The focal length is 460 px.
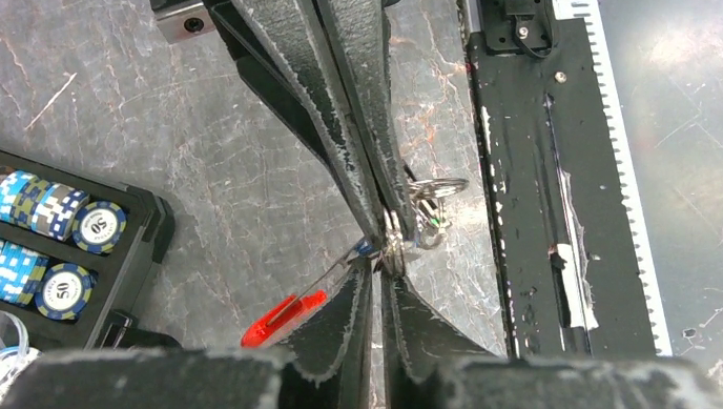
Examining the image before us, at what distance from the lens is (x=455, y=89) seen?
1.381 ft

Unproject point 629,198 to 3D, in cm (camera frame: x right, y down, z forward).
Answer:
(23.6, -0.6, 38.7)

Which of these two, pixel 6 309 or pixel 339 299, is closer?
pixel 339 299

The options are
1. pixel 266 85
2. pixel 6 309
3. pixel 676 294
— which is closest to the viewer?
pixel 266 85

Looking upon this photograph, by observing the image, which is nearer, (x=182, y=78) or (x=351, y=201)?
(x=351, y=201)

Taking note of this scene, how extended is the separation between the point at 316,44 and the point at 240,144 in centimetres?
33.4

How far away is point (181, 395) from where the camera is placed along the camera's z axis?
0.032 metres

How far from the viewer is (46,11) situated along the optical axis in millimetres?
457

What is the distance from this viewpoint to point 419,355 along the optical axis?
2.86 inches

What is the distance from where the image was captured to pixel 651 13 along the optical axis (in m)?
0.430

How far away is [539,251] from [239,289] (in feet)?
0.841

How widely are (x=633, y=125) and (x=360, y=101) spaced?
39.4 centimetres

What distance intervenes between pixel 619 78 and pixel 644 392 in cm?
46.4

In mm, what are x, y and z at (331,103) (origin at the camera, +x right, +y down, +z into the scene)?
(-6, -22, 101)

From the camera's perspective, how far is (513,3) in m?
0.424

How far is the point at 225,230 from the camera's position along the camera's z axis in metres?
0.397

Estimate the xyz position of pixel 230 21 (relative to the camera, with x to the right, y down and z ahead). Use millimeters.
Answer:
(-35, -50, 126)

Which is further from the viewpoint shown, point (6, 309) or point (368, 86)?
point (6, 309)

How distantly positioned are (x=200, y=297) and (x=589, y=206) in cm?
34.1

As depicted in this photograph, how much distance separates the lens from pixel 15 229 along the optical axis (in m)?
0.346

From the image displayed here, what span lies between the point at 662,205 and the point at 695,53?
158 mm

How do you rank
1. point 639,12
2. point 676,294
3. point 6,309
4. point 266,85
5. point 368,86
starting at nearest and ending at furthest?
point 368,86, point 266,85, point 6,309, point 676,294, point 639,12

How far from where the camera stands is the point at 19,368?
318 mm
